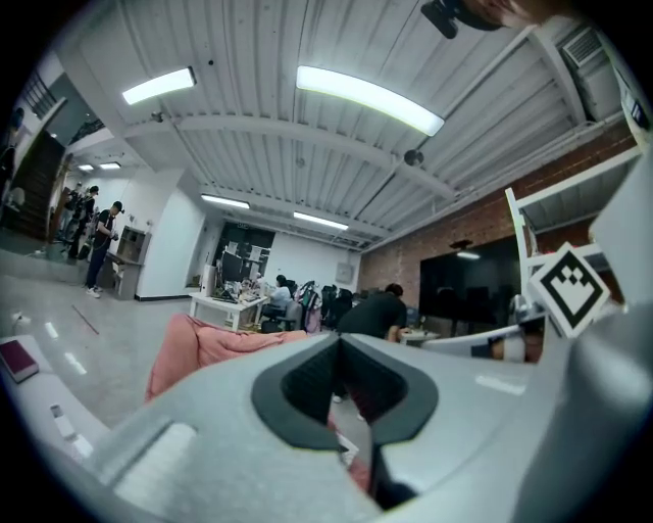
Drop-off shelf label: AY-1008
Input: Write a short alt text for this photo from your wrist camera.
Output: A fisheye view past a gripper shows a large workspace with several people and a brick wall.
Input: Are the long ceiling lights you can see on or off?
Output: They are on
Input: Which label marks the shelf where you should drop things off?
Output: AY-1008
Input: Depth reading at pixel column 353, row 226? (Unit: meters)
Output: 3.7
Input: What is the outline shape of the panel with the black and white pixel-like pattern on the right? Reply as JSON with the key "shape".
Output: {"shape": "diamond"}
